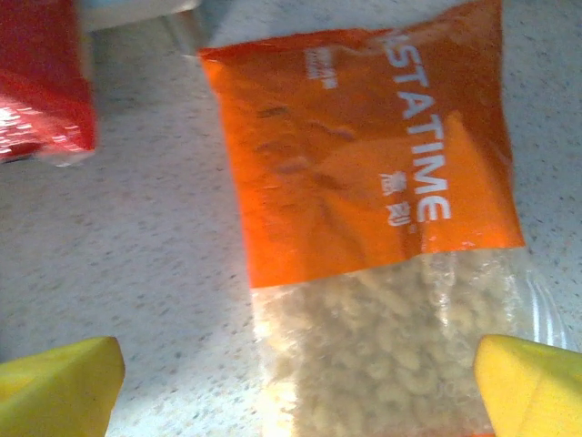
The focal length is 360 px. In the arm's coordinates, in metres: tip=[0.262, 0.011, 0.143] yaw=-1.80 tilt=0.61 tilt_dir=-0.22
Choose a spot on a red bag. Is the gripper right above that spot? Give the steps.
Red bag: pixel (47, 116)
Spot straight below the gripper: (297, 314)
Error right in the image ≈ -0.104 m
Error up in the image ≈ 0.088 m
Image right, in the arm's axes = (cos(yaw), sin(yaw)) = (cos(-1.80), sin(-1.80)) = (-0.227, -0.974)
Image up, in the arm's axes = (-sin(yaw), cos(yaw)) = (0.974, -0.227)
Move = error right × image right + error up × image up = -0.104 × (-0.227, -0.974) + 0.088 × (0.974, -0.227) = (0.109, 0.081) m
Target = tip + move = (0.262, 0.011) + (0.109, 0.081) = (0.371, 0.092) m
Length of the move = √(0.109² + 0.081²) = 0.136 m
Lined up (within 0.02 m)? 0.136 ≥ 0.02, so no
